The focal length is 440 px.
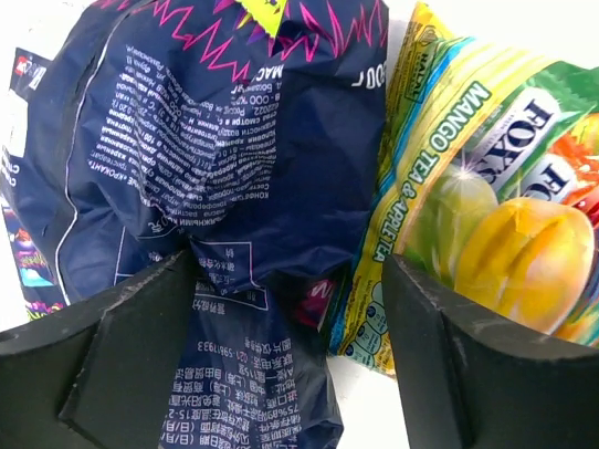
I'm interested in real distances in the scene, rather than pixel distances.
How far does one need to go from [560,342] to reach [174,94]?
0.309ft

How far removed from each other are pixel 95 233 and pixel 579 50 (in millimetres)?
151

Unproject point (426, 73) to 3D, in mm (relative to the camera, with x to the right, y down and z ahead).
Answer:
(35, -42, 119)

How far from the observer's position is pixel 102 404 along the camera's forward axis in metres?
0.085

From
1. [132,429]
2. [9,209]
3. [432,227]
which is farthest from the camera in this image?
[9,209]

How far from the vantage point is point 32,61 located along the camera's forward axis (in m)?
0.134

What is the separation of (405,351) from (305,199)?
0.048m

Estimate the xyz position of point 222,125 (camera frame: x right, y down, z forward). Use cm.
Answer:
(-1.8, -2.3, 10.0)

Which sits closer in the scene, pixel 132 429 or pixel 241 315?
pixel 132 429

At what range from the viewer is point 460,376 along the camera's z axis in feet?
0.244

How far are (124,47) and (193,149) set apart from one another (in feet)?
0.099

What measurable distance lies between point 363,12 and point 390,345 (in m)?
0.100

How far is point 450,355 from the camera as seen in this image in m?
0.079

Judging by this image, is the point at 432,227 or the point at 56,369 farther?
the point at 432,227

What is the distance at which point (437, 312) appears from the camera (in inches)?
3.58

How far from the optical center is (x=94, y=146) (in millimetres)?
111

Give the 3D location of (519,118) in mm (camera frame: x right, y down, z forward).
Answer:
(55, -26, 107)

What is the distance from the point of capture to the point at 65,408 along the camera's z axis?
0.237 ft

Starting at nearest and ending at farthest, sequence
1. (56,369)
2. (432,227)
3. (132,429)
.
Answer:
1. (56,369)
2. (132,429)
3. (432,227)

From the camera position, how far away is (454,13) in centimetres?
13.7

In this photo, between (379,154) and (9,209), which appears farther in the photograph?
(9,209)

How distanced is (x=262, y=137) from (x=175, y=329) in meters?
0.063

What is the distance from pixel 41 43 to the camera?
13.4 cm
